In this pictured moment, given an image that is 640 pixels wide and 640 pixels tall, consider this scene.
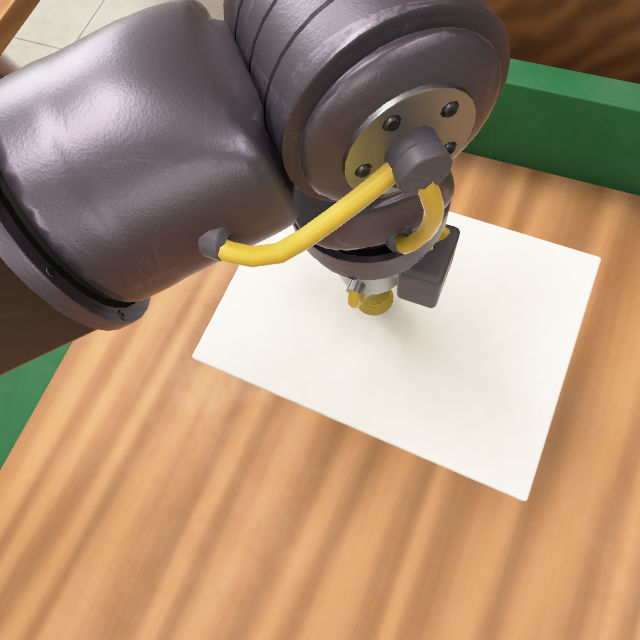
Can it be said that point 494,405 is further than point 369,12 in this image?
Yes

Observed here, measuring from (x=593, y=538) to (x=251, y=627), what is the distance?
0.307 metres

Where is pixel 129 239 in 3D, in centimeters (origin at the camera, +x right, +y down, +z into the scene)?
(-5.0, -2.1, 13.1)

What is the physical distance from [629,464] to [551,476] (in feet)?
0.225

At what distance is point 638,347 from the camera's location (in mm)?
480

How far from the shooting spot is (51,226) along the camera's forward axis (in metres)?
0.125

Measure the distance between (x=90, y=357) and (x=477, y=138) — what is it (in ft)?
1.588

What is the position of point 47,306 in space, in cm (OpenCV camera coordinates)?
(-8.1, -0.4, 15.0)

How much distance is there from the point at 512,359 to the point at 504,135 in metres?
0.321

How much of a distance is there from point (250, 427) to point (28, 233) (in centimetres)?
39.3

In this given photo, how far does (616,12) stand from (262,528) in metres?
0.618

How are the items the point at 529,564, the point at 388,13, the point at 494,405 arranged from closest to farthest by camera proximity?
1. the point at 388,13
2. the point at 494,405
3. the point at 529,564

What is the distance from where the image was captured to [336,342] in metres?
0.321

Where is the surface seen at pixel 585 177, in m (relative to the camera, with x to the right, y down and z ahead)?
(0.284, -0.152, 0.537)

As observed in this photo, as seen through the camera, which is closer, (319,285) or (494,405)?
(494,405)

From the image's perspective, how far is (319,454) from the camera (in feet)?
1.586

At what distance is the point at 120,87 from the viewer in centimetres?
12.0

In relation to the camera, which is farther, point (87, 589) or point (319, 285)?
point (87, 589)

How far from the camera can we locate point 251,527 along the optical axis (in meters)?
0.469

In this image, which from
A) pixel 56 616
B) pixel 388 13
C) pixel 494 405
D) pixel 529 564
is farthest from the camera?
pixel 56 616

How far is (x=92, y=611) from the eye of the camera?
462 mm

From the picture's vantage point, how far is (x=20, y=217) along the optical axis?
0.413 feet

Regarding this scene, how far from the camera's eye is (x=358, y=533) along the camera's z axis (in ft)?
1.497
